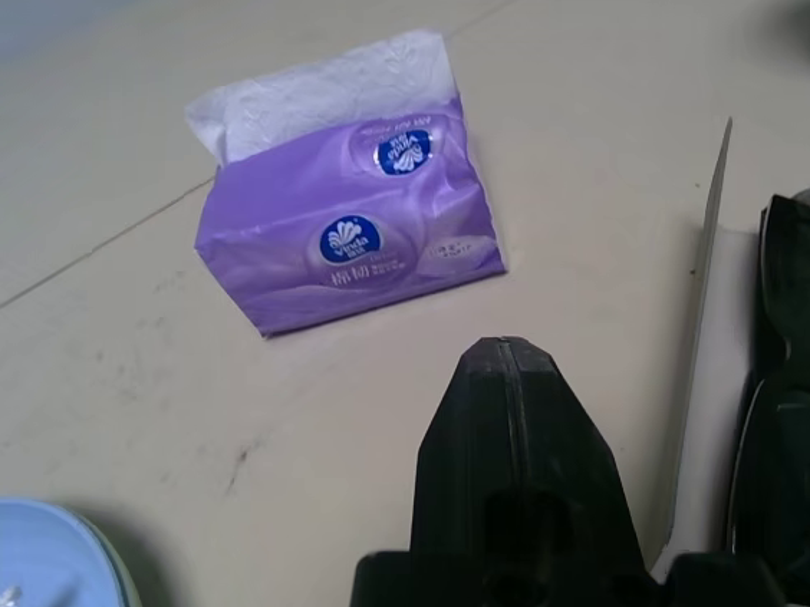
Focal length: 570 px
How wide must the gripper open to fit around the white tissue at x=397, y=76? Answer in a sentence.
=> I'd say 2.5 centimeters.
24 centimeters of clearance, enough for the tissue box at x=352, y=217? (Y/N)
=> Y
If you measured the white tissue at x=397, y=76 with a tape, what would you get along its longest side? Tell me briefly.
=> Roughly 11.2 centimeters.
